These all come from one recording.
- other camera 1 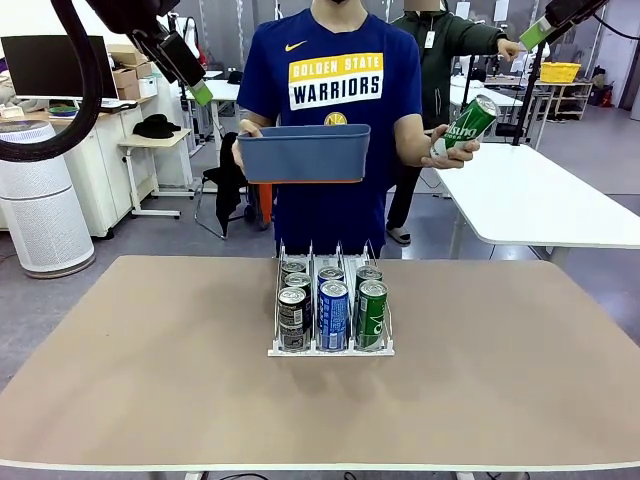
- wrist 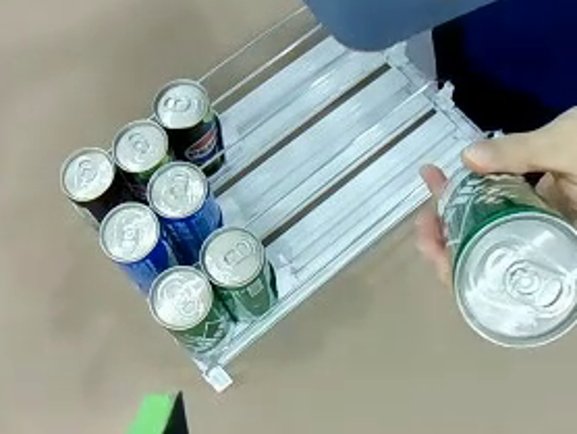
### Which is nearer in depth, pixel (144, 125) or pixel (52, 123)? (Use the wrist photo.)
pixel (144, 125)

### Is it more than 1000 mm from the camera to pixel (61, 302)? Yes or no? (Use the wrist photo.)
no

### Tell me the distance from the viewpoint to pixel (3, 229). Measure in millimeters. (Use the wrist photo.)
782

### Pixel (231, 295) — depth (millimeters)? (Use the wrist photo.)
624

